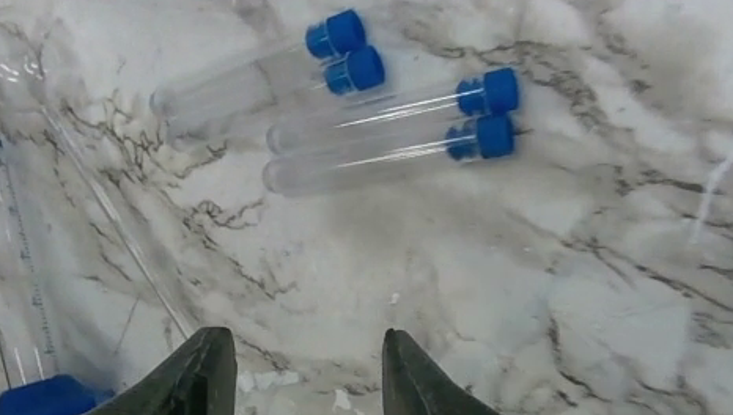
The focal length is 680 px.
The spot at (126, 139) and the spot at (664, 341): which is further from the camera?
spot at (126, 139)
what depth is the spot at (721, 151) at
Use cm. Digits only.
19.5
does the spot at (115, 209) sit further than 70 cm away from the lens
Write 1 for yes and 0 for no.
0
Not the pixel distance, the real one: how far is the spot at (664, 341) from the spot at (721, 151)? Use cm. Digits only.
5.7
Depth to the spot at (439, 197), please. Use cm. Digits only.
22.4
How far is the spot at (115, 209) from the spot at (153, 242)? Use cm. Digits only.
2.2
